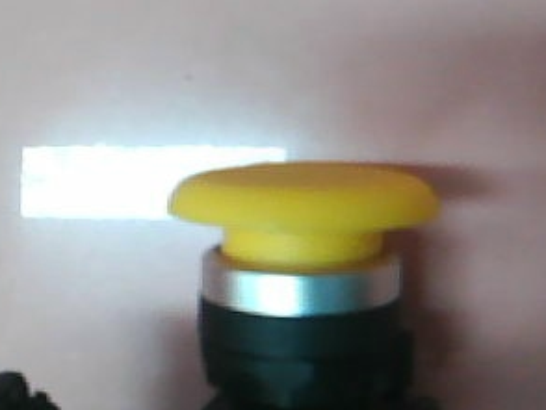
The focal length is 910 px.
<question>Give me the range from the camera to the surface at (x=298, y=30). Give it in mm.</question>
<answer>153</answer>
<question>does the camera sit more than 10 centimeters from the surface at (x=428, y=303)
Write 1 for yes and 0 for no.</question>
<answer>1</answer>
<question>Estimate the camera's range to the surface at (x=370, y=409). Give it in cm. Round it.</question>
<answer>13</answer>
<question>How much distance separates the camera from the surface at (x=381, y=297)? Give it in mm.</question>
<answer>124</answer>
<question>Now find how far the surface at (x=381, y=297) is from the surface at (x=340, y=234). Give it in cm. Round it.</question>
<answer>1</answer>
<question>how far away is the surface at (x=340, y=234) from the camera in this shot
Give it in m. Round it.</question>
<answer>0.12</answer>
